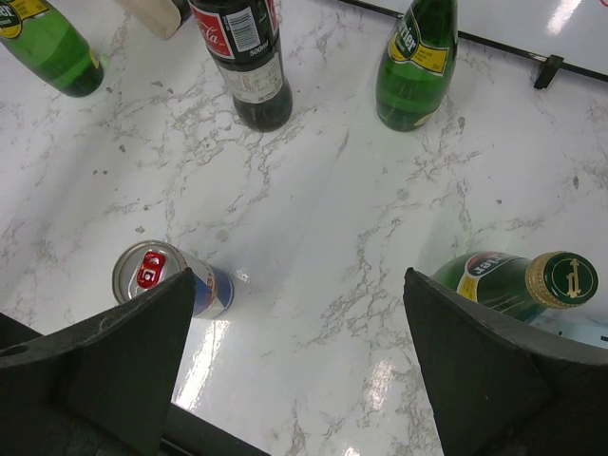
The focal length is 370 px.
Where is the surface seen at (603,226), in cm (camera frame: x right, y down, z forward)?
(29.7, -0.2, 36.2)

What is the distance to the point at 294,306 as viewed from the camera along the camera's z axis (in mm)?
368

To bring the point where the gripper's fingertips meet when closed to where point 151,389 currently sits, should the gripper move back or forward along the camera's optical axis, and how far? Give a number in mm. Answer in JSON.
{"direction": "back", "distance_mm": 40}

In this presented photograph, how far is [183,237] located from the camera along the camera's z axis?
397mm

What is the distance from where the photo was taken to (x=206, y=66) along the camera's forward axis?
0.450m

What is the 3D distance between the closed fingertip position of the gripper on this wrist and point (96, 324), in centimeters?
7.5

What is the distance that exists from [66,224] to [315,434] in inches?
13.65

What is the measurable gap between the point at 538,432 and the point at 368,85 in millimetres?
412

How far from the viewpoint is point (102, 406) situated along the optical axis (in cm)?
8.4

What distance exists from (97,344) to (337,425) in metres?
0.308

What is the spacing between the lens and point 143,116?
1.443 feet

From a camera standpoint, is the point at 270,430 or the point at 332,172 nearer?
the point at 270,430

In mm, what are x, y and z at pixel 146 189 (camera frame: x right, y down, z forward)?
(-174, -44, 415)

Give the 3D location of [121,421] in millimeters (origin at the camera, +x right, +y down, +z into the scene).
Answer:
(-45, 48, 92)

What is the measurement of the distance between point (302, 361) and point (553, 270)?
0.786 ft

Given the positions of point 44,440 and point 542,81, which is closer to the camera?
point 44,440

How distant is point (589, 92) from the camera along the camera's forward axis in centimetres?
39.8

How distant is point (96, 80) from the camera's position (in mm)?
448

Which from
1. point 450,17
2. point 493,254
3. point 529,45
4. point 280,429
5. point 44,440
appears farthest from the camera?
point 529,45

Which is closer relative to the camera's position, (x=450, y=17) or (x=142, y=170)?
(x=450, y=17)

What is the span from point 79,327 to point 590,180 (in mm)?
455

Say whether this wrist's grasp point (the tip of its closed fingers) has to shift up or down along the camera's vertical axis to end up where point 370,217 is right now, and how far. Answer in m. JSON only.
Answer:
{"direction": "up", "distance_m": 0.033}

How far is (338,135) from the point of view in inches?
16.19

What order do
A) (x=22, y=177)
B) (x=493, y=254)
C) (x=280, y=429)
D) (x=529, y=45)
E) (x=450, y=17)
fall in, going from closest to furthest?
1. (x=493, y=254)
2. (x=450, y=17)
3. (x=280, y=429)
4. (x=529, y=45)
5. (x=22, y=177)

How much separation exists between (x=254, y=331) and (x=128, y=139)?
0.268m

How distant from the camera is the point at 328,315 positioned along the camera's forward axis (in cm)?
36.3

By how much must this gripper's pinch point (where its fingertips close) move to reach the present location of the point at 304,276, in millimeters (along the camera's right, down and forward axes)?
(4, 28, 226)
